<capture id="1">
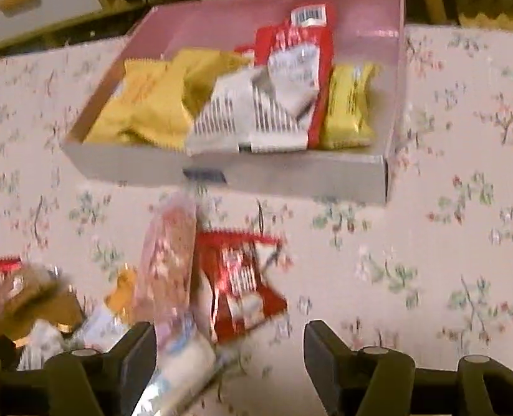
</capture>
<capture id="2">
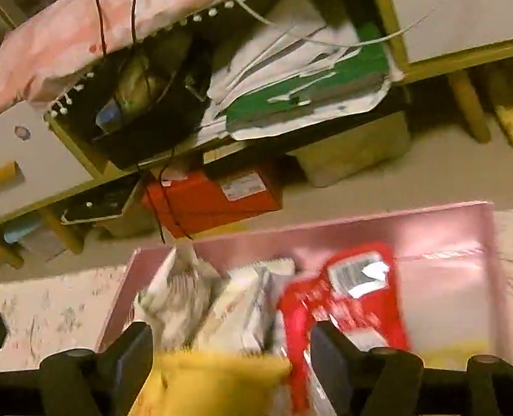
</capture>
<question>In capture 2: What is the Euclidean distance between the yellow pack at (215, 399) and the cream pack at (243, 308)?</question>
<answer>7.9 cm</answer>
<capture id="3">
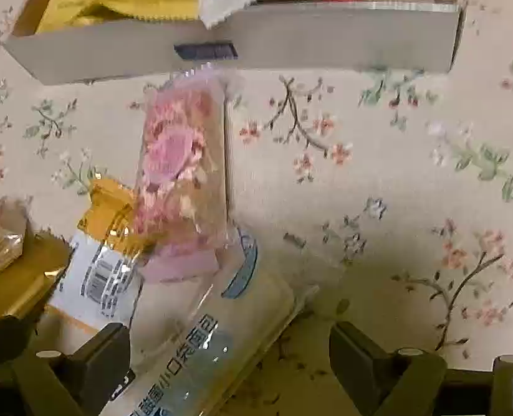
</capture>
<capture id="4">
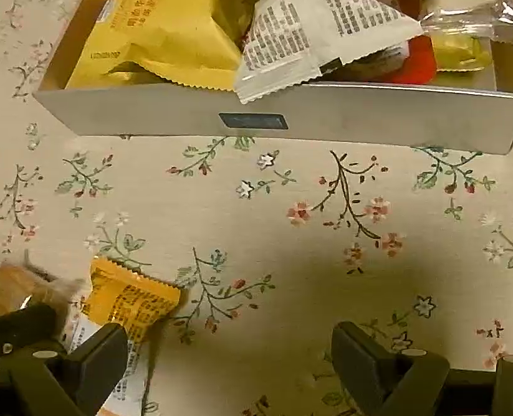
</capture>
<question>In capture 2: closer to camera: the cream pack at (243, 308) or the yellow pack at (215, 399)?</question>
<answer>the yellow pack</answer>
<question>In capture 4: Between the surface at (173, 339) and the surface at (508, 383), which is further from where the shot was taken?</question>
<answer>the surface at (173, 339)</answer>
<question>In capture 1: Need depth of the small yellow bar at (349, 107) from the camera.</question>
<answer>31.2 cm</answer>
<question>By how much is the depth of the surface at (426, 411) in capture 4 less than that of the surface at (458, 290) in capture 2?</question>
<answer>19.2 cm</answer>
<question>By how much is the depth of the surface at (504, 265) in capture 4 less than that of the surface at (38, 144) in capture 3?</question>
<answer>7.8 cm</answer>
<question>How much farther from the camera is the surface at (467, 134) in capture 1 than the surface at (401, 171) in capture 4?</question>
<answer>10.2 cm</answer>
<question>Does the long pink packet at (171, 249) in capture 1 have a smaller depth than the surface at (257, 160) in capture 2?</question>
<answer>yes</answer>
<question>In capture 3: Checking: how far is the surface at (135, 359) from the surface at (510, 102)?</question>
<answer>21.8 cm</answer>
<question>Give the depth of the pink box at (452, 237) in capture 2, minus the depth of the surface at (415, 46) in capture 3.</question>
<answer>6.5 cm</answer>
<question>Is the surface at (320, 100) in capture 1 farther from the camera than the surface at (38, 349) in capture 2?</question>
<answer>no</answer>
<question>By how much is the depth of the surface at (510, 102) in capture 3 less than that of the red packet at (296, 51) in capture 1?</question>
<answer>15.5 cm</answer>
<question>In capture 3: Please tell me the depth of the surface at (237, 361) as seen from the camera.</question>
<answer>16.6 cm</answer>
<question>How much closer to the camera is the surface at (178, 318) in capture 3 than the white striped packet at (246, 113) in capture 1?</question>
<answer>8.4 cm</answer>
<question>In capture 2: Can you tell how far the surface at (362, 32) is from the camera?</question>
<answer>61.2 cm</answer>
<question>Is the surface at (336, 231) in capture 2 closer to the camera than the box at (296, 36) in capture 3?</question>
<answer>no</answer>
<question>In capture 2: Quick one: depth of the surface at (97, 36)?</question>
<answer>60.7 cm</answer>
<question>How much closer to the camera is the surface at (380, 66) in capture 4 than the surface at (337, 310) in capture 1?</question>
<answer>7.4 cm</answer>
